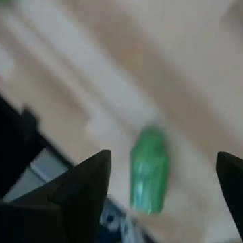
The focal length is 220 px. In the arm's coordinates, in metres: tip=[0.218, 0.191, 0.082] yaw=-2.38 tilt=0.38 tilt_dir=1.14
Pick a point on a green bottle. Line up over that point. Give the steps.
Green bottle: at (150, 169)
Going straight down, the gripper lands at: (194, 96)
Gap right in the image ≈ -0.030 m
Gap up in the image ≈ -0.067 m
Image right, in the arm's axes = (cos(yaw), sin(yaw)) = (cos(-2.38), sin(-2.38)) = (-0.724, -0.690)
Image up, in the arm's axes = (-sin(yaw), cos(yaw)) = (0.690, -0.724)
Move = gap right × image right + gap up × image up = -0.030 × (-0.724, -0.690) + (-0.067) × (0.690, -0.724) = (-0.025, 0.069) m
New position = tip + move = (0.218, 0.191) + (-0.025, 0.069) = (0.193, 0.260) m
Distance to move = √((-0.025)² + 0.069²) = 0.073 m
Lined up to begin with (within 0.02 m)? 0.073 ≥ 0.02, so no
